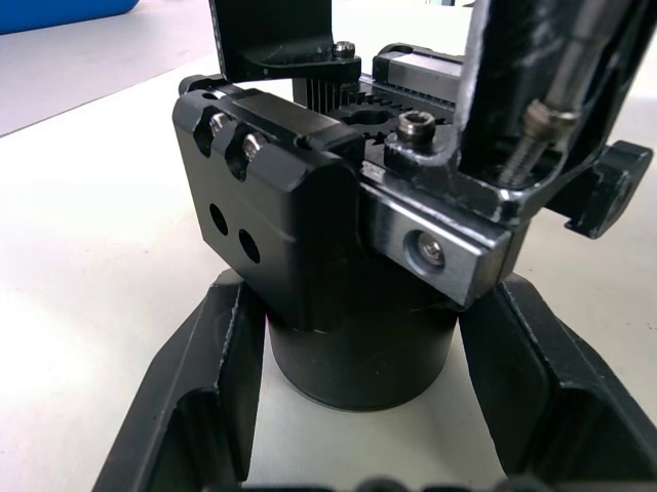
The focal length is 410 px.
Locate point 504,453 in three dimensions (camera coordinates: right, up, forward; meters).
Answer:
(0.030, -0.036, 0.067)

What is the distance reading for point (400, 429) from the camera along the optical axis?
0.284 feet

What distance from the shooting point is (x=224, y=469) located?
0.206 feet

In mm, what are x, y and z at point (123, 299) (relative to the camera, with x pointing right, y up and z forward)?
(-57, -17, 114)

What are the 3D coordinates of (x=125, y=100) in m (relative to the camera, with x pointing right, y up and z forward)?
(-0.119, 0.082, 0.238)

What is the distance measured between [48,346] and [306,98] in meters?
0.089

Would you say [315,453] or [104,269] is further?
[104,269]

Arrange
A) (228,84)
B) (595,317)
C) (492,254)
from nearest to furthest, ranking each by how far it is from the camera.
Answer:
(492,254), (228,84), (595,317)

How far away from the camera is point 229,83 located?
7.6 centimetres

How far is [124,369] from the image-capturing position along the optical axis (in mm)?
96

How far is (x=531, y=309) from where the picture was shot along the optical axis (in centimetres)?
6.6

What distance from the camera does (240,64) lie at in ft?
0.246

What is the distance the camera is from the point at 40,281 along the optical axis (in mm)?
119

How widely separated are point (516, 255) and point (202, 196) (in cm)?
5.0

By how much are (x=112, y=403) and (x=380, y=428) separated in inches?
2.35

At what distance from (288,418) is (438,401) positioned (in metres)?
0.034

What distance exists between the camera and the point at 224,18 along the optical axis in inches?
2.76

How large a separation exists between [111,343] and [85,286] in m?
0.026

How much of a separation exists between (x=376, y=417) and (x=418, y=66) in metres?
0.074

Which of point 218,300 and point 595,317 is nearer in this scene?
point 218,300

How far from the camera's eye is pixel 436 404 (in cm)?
9.1

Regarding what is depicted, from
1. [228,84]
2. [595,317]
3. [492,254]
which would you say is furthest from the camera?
[595,317]

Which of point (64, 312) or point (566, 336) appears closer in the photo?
point (566, 336)
